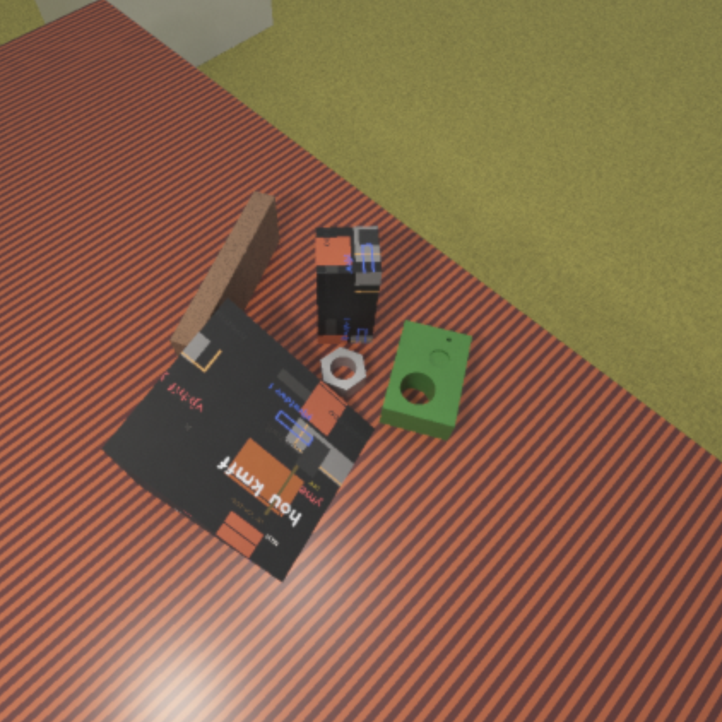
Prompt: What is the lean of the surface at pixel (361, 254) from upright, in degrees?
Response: 90 degrees.

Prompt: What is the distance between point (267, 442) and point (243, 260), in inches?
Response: 7 inches.

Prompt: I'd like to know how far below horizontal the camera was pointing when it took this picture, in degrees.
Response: 62 degrees.

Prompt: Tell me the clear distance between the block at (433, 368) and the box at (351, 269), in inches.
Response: 1 inch.

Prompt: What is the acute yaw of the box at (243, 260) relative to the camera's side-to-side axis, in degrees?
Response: 72 degrees.

